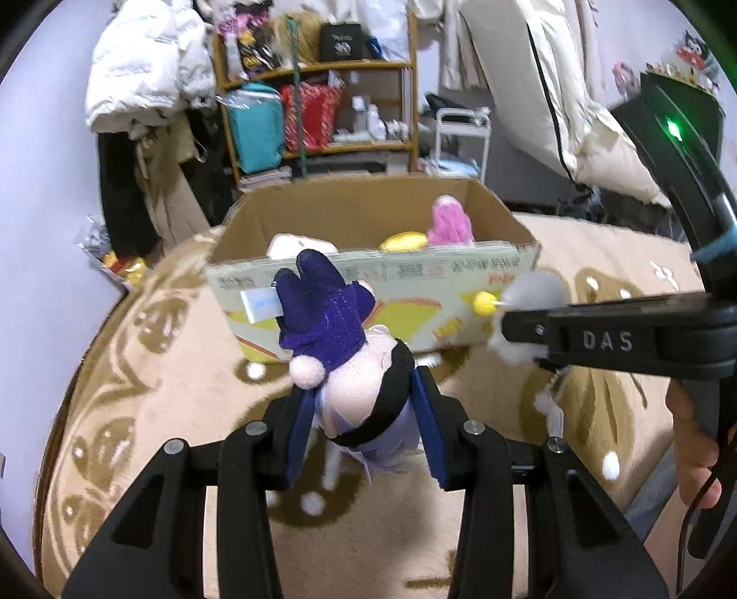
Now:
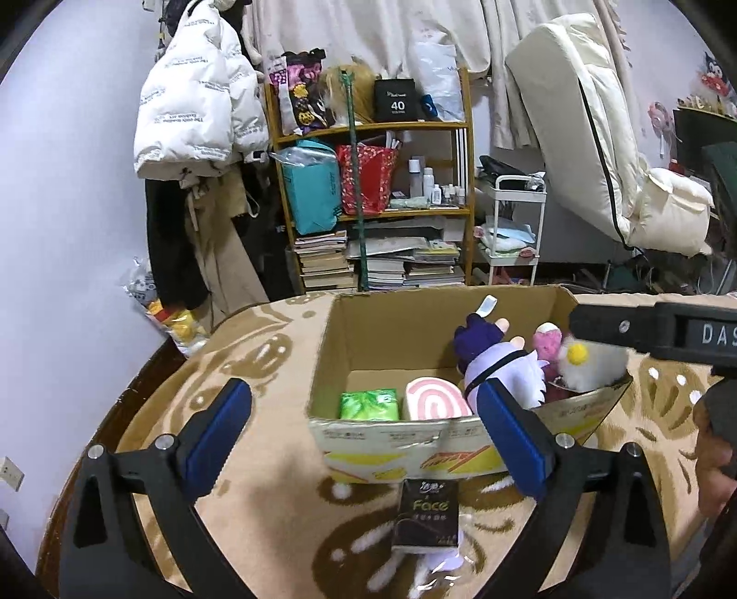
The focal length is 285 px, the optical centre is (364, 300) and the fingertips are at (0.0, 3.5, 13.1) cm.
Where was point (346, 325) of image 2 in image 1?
[262, 214]
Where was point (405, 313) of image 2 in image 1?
[319, 204]
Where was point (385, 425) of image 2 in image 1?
[266, 264]
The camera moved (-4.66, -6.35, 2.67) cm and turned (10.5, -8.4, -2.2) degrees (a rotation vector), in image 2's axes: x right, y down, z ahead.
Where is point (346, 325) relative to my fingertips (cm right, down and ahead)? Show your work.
Same point in image 1: (262, 214)
Lens distortion: too large to triangulate
Estimated depth ≈ 29.1 cm
Right of the camera = (x - centre x) * depth / focal length = (346 - 364) * 29.1 / 285 = -1.8 cm
Down from the camera = (y - centre y) * depth / focal length = (325 - 300) * 29.1 / 285 = 2.6 cm
From the fingertips = (right, down, depth) - fingertips = (-1.8, 2.6, 29.1) - (0.0, 3.5, 13.1) = (-1.8, -0.9, 16.0) cm
Between the fingers? no
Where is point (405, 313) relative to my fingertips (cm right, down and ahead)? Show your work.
Same point in image 1: (319, 204)
Lens distortion: too large to triangulate
Estimated depth ≈ 28.0 cm
Right of the camera = (x - centre x) * depth / focal length = (405 - 364) * 28.0 / 285 = 4.0 cm
Down from the camera = (y - centre y) * depth / focal length = (313 - 300) * 28.0 / 285 = 1.3 cm
From the fingertips = (right, down, depth) - fingertips = (4.0, 1.3, 28.0) - (0.0, 3.5, 13.1) = (4.0, -2.2, 14.9) cm
Between the fingers? no
